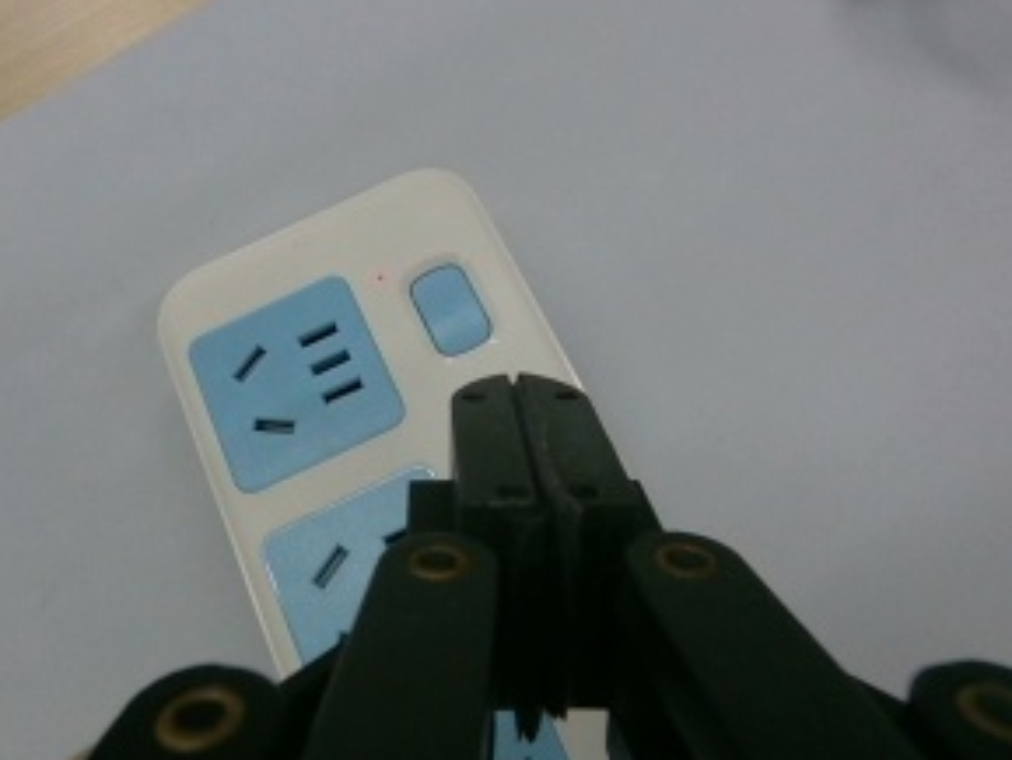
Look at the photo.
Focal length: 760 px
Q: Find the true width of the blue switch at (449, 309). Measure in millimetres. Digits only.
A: 12
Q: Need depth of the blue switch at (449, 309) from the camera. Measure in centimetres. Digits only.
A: 14.7
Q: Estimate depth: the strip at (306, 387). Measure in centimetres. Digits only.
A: 14.4
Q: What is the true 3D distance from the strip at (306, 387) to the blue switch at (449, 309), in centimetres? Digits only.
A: 3.1
